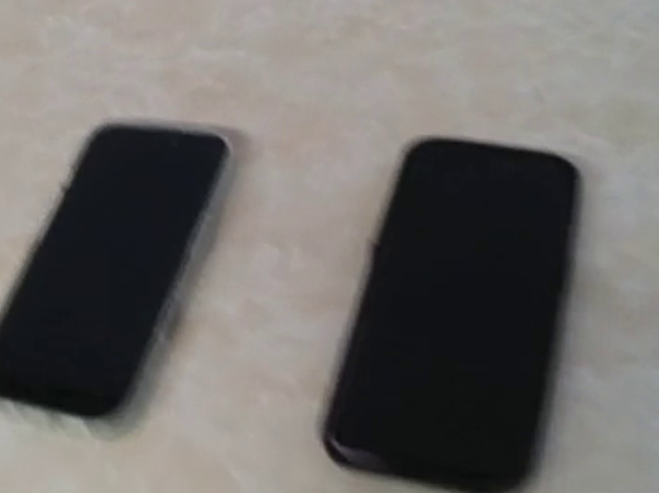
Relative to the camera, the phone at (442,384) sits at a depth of 33 cm.
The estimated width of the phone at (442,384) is 7 cm.
